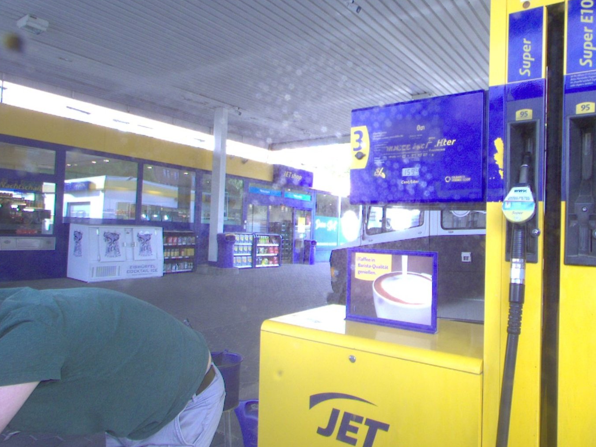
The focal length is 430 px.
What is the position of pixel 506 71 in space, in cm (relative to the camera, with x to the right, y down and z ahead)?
(58, -39, 111)

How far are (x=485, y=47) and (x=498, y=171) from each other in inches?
12.9

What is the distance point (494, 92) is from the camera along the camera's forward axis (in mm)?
1134

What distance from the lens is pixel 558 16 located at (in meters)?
1.03

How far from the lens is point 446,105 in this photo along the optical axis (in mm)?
1443

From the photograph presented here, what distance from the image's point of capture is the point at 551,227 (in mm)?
1132

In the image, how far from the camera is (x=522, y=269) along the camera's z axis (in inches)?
185

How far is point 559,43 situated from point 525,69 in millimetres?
97

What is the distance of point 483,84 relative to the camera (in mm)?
1172

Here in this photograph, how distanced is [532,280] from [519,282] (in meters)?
0.14

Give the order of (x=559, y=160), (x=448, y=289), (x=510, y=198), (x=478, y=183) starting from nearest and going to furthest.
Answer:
(x=510, y=198), (x=478, y=183), (x=559, y=160), (x=448, y=289)

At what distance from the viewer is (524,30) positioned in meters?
1.08

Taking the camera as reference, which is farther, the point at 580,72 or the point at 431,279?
the point at 431,279

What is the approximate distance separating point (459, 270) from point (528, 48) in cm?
448

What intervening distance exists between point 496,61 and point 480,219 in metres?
0.42

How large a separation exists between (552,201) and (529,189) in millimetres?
70

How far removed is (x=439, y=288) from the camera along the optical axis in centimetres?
539

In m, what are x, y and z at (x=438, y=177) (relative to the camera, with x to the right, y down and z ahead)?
(0.51, -0.15, 1.46)

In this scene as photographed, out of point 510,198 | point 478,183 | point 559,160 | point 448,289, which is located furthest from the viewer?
point 448,289

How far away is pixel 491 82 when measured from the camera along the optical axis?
114cm

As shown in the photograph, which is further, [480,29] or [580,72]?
[580,72]

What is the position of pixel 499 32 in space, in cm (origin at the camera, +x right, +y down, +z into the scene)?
(56, -50, 111)

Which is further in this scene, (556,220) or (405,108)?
(405,108)
